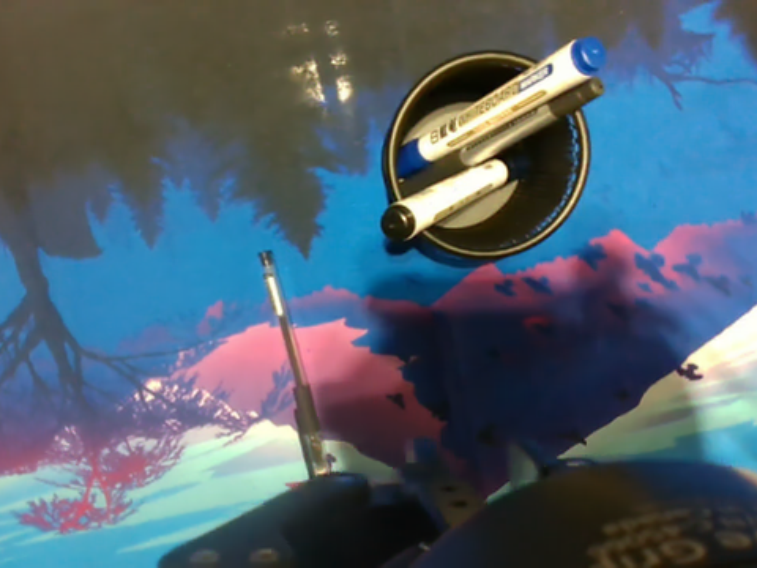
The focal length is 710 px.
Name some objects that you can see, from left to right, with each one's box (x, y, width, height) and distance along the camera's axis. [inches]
1. clear pen: [259, 251, 72, 227], 17.1 in
2. black whiteboard marker: [380, 159, 131, 82], 11.3 in
3. black pen cup: [382, 52, 209, 215], 13.7 in
4. blue whiteboard marker: [397, 38, 209, 140], 10.9 in

